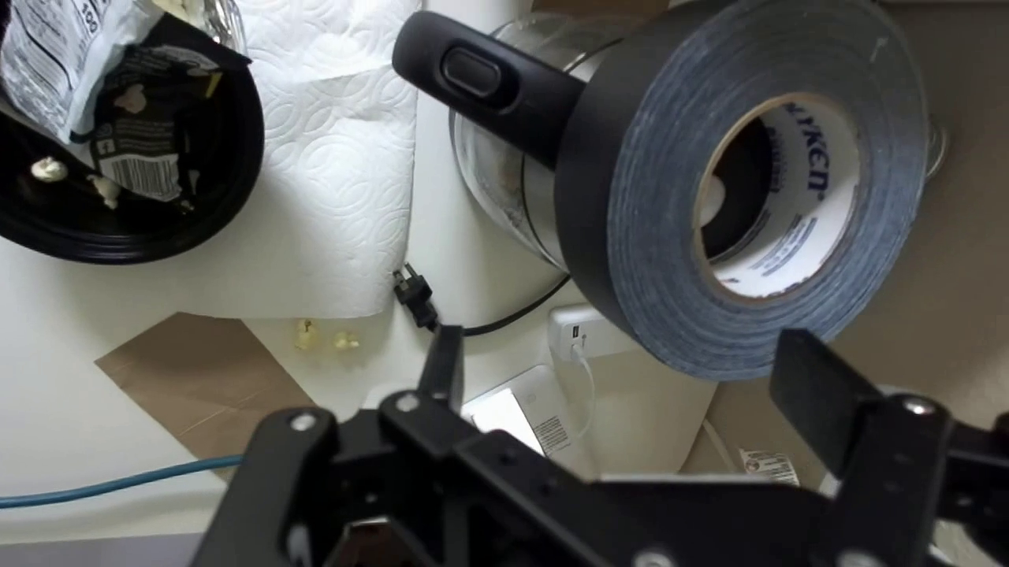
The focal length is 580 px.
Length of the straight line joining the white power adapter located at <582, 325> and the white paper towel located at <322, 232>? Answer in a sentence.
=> I'd say 0.242 metres.
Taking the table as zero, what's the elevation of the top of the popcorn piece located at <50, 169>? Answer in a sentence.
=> Its top is 0.016 metres up.
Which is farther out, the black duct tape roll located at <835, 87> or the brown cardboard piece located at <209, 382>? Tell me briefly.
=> Farther: the brown cardboard piece
